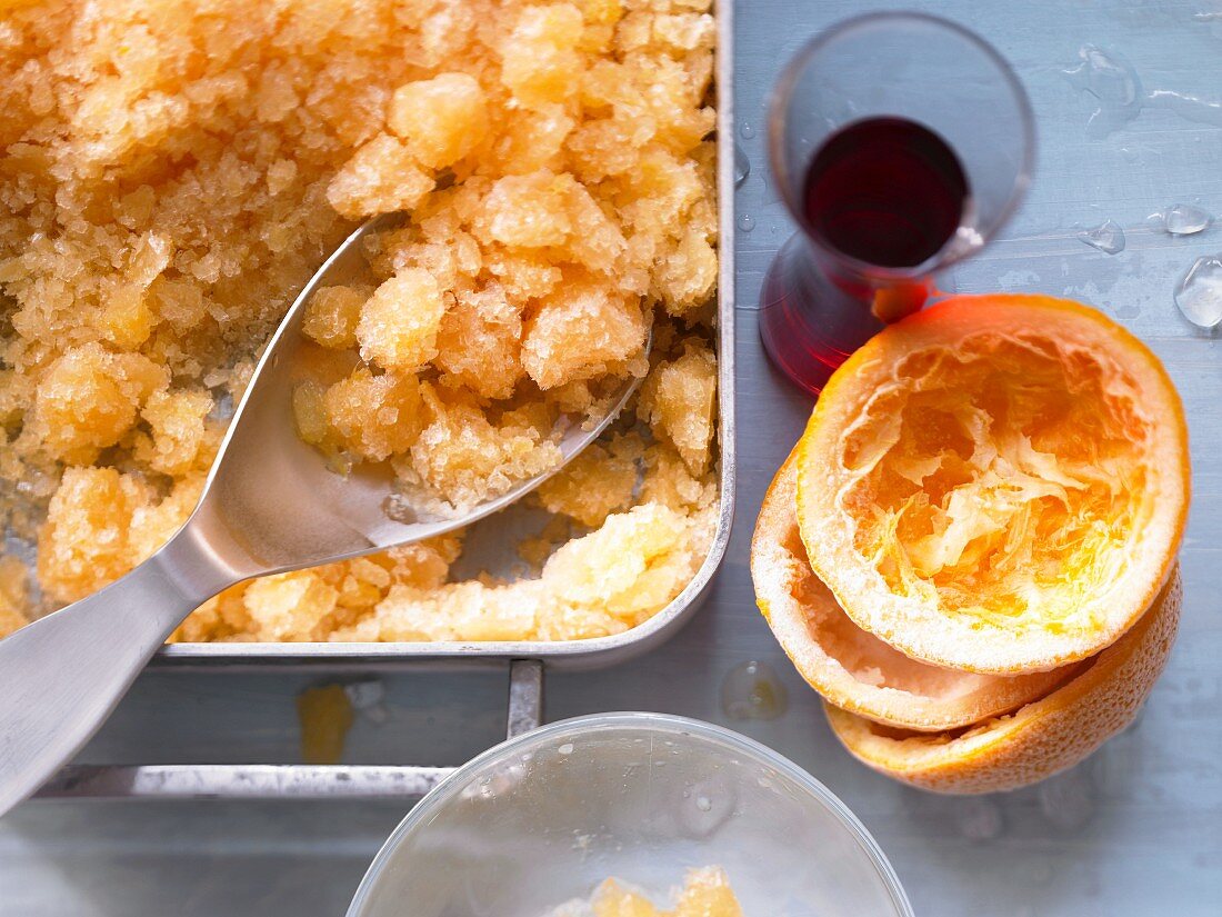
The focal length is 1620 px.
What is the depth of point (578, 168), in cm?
35.2
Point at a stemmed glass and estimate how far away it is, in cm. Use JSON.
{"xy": [883, 178], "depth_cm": 34.3}
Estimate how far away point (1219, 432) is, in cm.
37.7
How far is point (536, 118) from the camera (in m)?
0.344
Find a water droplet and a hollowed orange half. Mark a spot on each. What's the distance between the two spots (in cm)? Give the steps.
Water droplet: pixel (1108, 88), depth: about 38.5 cm
Hollowed orange half: pixel (994, 481), depth: about 34.3 cm
Gap in the image plane: about 10.0 cm
Depth gap = 38.5 - 34.3 = 4.2 cm
Distance = sqrt(gap in the image plane^2 + depth gap^2) = sqrt(10.0^2 + 4.2^2) = 10.8 cm
